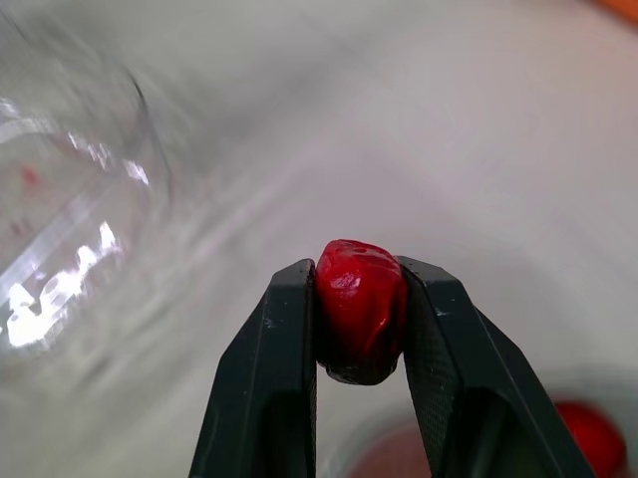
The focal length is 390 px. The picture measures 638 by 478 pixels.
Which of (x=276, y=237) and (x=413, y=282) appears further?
(x=276, y=237)

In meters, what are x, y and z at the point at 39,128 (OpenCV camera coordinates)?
(-0.164, -0.065, 0.226)

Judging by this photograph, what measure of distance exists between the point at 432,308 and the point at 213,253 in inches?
6.20

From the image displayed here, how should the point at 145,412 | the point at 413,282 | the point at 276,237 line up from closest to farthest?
the point at 413,282, the point at 145,412, the point at 276,237

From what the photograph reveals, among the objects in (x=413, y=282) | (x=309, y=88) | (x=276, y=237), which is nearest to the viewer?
(x=413, y=282)

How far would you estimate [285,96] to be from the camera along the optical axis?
0.250 m

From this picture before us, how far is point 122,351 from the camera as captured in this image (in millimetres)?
184

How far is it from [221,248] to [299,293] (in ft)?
0.466

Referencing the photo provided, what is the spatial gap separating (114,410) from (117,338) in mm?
33

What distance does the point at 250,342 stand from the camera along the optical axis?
6.5cm

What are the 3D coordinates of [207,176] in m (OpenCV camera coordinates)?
(-0.064, -0.036, 0.223)

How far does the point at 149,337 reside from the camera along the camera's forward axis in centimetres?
18.7

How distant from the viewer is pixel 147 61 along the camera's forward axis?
25.0cm

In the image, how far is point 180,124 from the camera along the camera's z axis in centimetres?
23.4

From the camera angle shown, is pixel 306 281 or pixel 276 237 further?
pixel 276 237

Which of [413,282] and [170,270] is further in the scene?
[170,270]

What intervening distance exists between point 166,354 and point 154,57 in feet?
0.622

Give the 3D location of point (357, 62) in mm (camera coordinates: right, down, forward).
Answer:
(26, -123, 267)

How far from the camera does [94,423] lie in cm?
17.2

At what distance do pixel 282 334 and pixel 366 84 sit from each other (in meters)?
0.232

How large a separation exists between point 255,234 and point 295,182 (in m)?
0.039

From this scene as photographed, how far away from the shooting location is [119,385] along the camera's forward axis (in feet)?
0.585

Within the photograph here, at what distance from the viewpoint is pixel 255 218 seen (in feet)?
0.707
